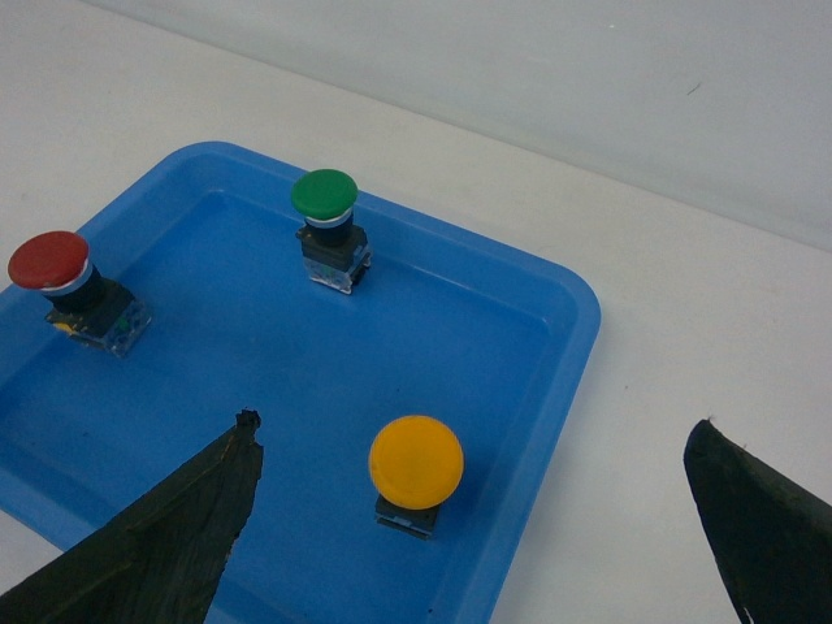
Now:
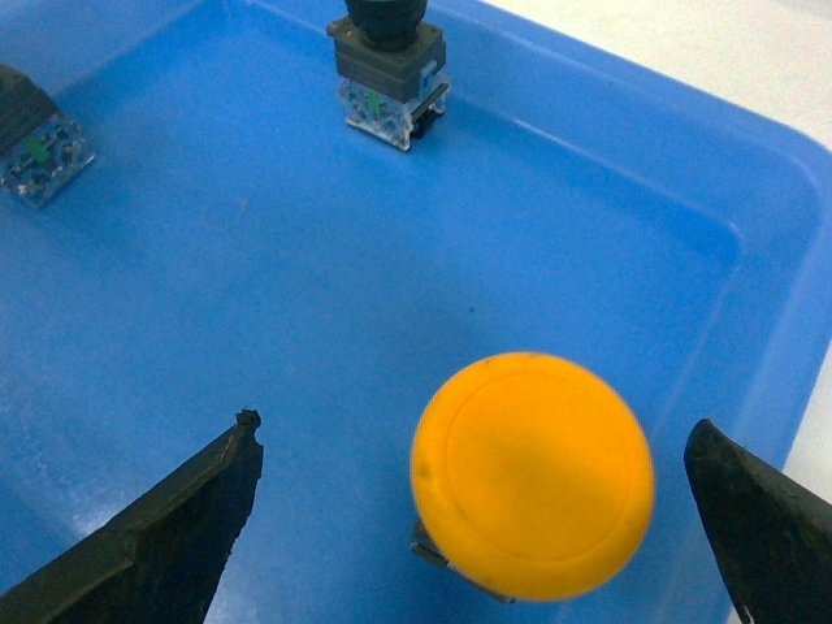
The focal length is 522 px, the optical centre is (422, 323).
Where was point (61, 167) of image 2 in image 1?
[134, 329]
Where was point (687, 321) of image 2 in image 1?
[520, 380]
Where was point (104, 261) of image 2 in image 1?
[172, 387]
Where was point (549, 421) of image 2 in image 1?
[420, 441]
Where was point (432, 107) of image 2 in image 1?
[362, 265]
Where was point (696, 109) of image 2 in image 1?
[511, 259]
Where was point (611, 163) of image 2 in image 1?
[473, 288]
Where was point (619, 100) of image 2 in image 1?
[470, 255]
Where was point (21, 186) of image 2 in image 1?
[114, 346]
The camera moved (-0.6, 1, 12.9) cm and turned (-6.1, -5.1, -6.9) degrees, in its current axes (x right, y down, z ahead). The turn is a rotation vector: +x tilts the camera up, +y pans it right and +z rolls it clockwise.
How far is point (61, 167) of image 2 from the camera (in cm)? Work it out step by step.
In image 1: (134, 329)
Lens distortion: small
Corrected for the turn = (134, 329) rotated by (6.1, 5.1, 6.9) degrees = (194, 244)
Shift in x = 194 - 61 = 133 px
Pixels from centre = 194 - 422 = -228 px
Depth = (focal length * move right - pixels from centre * move ahead) / shift = (522 * (-0.6) - (-228) * 12.9) / 133 = (-313.2 - (-2941.2)) / 133 = 2628 / 133 = 19.8 cm
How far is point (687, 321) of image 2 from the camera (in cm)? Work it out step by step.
In image 1: (520, 380)
Lens distortion: small
Corrected for the turn = (520, 380) rotated by (6.1, 5.1, 6.9) degrees = (564, 339)
Shift in x = 564 - 687 = -123 px
Pixels from centre = 564 - 422 = 142 px
Depth = (focal length * move right - pixels from centre * move ahead) / shift = (522 * (-0.6) - 142 * 12.9) / (-123) = (-313.2 - 1831.8) / (-123) = -2145 / (-123) = 17.4 cm
